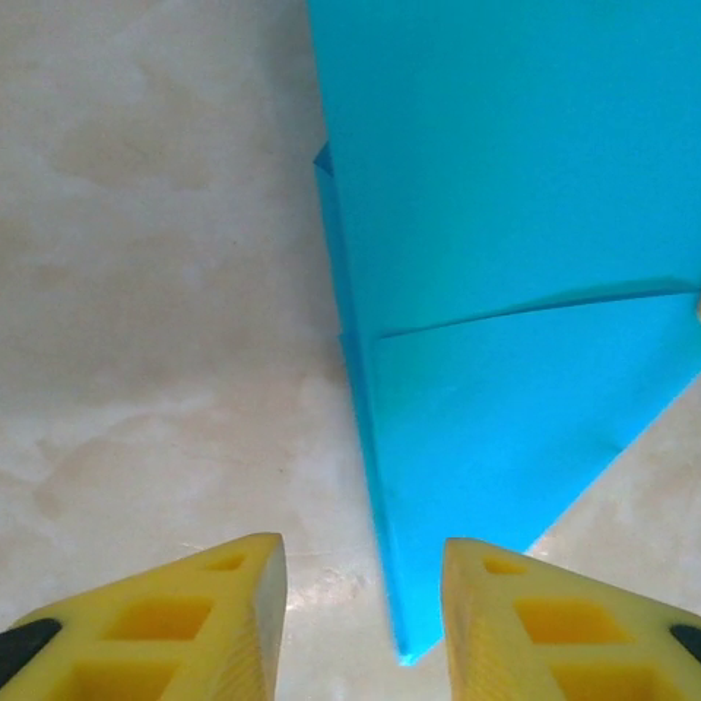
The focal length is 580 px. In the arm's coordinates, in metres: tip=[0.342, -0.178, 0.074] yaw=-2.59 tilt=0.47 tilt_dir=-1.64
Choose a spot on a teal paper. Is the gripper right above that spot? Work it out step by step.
Teal paper: at (546, 174)
Where the gripper would land: (298, 468)
Gap right in the image ≈ 0.054 m
Gap up in the image ≈ 0.074 m
Image right, in the arm's axes = (cos(yaw), sin(yaw)) = (cos(-2.59), sin(-2.59)) = (-0.852, -0.524)
Image up, in the arm's axes = (-sin(yaw), cos(yaw)) = (0.524, -0.852)
Move = gap right × image right + gap up × image up = 0.054 × (-0.852, -0.524) + 0.074 × (0.524, -0.852) = (-0.007, -0.091) m
Goal = tip + move = (0.342, -0.178) + (-0.007, -0.091) = (0.335, -0.269) m
Length of the move = √((-0.007)² + (-0.091)²) = 0.091 m
Lined up (within 0.02 m)? 0.091 ≥ 0.02, so no
